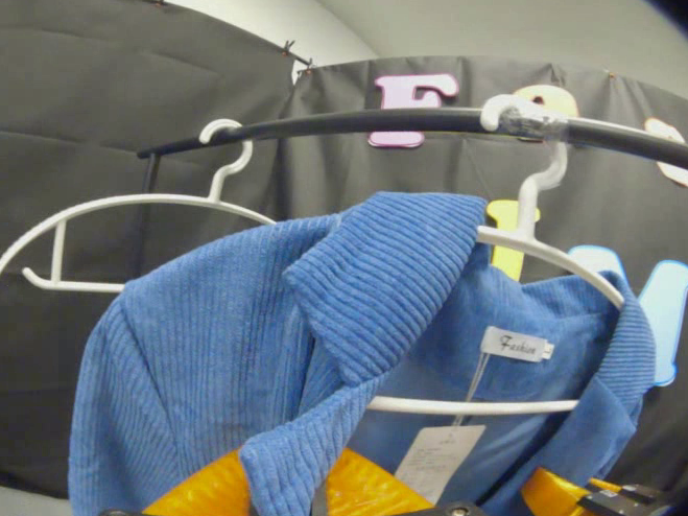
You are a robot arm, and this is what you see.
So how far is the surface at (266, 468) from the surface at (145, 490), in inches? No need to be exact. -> 4 in.
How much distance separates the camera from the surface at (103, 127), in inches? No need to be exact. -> 26 in.
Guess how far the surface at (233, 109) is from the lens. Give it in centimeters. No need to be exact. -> 100 cm.
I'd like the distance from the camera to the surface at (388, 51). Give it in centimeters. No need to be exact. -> 261 cm.
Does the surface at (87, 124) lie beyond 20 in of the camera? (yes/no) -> Yes.
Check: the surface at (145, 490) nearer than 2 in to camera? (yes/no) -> No.
